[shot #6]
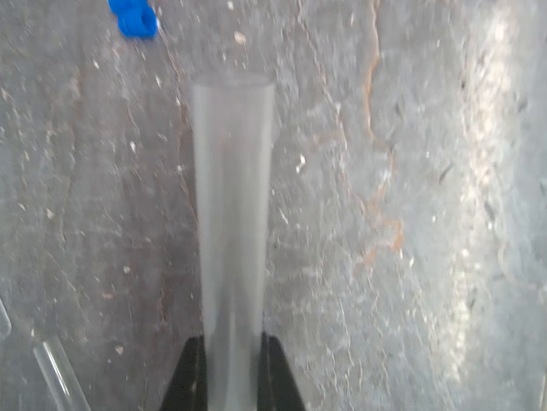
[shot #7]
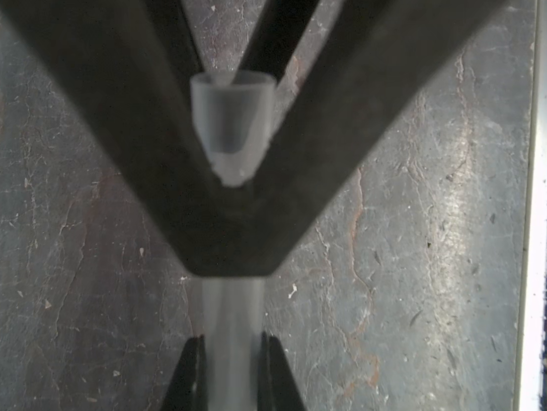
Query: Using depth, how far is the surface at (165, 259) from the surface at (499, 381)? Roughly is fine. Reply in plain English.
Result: Taking depth into account, the surface at (165, 259) and the surface at (499, 381) are 8 in apart.
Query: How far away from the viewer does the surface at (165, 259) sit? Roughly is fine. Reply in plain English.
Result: The scene depth at the surface at (165, 259) is 9 in.
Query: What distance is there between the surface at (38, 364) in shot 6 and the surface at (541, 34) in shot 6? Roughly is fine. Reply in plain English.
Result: A string stretched from the surface at (38, 364) in shot 6 to the surface at (541, 34) in shot 6 would measure 13 in.
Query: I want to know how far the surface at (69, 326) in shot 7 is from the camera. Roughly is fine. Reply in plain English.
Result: The distance from the camera to the surface at (69, 326) in shot 7 is 9 in.
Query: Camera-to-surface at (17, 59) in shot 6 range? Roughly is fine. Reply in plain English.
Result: The camera is separated from the surface at (17, 59) in shot 6 by 8 in.
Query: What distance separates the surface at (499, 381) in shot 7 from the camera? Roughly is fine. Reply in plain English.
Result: The surface at (499, 381) in shot 7 is at a depth of 8 in.
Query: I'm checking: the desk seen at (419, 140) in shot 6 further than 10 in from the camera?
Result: No
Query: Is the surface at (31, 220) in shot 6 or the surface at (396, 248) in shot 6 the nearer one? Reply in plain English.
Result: Measured from the camera, the closer of the surface at (31, 220) in shot 6 and the surface at (396, 248) in shot 6 is the surface at (396, 248) in shot 6.
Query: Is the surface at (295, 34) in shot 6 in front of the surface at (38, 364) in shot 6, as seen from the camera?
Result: Yes
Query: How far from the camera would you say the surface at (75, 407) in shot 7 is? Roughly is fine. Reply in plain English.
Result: The surface at (75, 407) in shot 7 has a depth from the camera of 8 in.
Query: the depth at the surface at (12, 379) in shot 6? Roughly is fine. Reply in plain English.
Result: The surface at (12, 379) in shot 6 lies at roughly 9 in from the camera.
